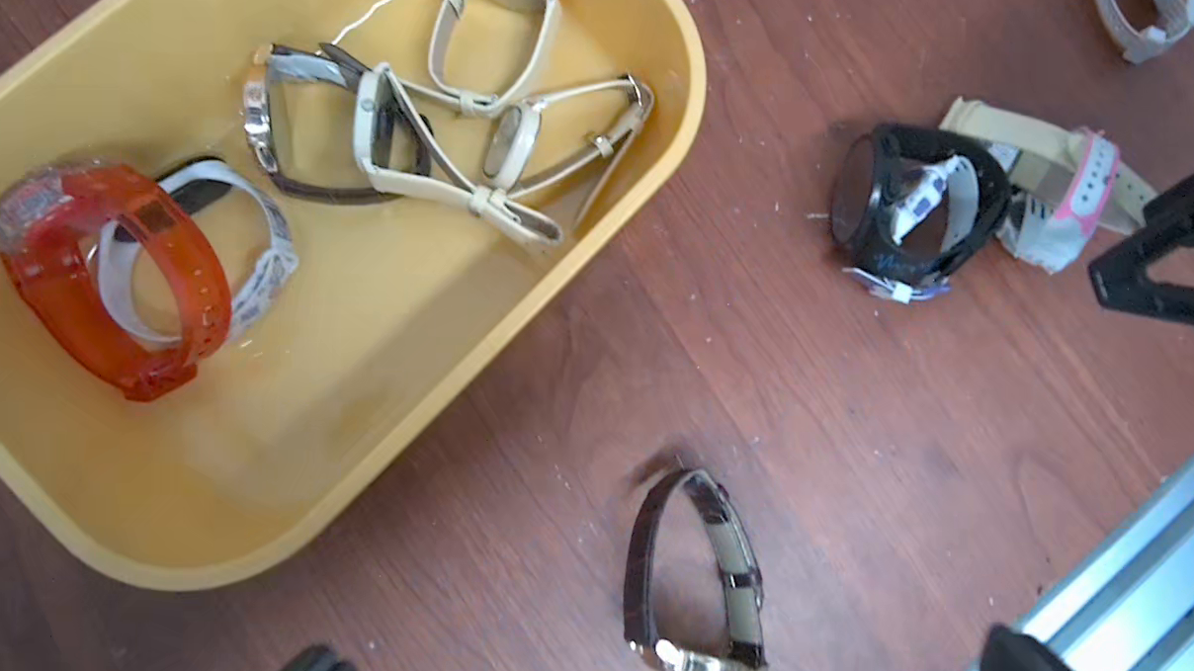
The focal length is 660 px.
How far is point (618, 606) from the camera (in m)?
0.258
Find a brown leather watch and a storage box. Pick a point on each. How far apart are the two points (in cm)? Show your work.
Brown leather watch: at (737, 564), depth ≈ 25.1 cm
Storage box: at (376, 352), depth ≈ 26.4 cm
Offset in the image plane ≈ 16.0 cm
Depth offset = 26.4 − 25.1 = 1.3 cm
Total distance = √(offset in the image plane² + depth offset²) = √(16.0² + 1.3²) = 16.1 cm
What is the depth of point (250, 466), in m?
0.251
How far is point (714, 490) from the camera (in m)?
0.251
